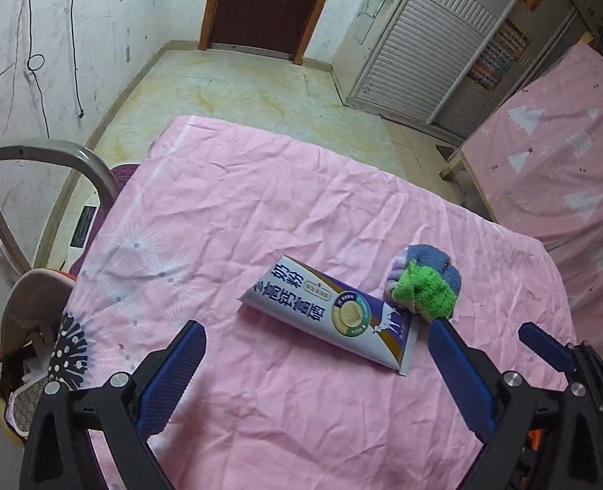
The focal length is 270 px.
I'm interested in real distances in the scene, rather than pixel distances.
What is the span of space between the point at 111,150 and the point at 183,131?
125.1 cm

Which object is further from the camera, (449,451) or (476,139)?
(476,139)

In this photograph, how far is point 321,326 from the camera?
144 millimetres

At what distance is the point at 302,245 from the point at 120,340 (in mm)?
131

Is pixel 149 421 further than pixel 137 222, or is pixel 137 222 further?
pixel 137 222

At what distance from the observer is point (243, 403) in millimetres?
123

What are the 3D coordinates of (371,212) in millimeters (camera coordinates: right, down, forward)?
(58, -27, 222)

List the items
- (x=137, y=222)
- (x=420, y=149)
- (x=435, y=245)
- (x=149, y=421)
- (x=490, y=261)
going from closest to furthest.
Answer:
(x=149, y=421)
(x=137, y=222)
(x=435, y=245)
(x=490, y=261)
(x=420, y=149)

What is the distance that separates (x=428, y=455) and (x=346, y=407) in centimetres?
7.8

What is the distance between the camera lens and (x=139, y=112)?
4.022 ft

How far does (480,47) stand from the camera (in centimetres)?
126.2

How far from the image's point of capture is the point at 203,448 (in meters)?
0.104

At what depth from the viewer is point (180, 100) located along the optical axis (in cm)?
135.9

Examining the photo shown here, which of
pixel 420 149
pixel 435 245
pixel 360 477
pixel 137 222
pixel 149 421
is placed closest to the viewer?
pixel 149 421

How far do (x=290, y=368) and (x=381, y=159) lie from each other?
1.658 m

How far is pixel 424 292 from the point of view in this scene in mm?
160

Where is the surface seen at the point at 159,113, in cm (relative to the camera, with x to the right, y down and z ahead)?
(-80.3, -73.4, 126.0)

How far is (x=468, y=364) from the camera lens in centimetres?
7.3

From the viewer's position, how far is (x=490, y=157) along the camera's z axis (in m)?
1.312

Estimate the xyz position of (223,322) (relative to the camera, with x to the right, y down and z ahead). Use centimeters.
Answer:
(-4.3, 4.3, 14.3)

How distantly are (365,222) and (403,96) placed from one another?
79.32 inches

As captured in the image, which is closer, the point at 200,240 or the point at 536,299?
the point at 200,240

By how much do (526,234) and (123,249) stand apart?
162.8 cm
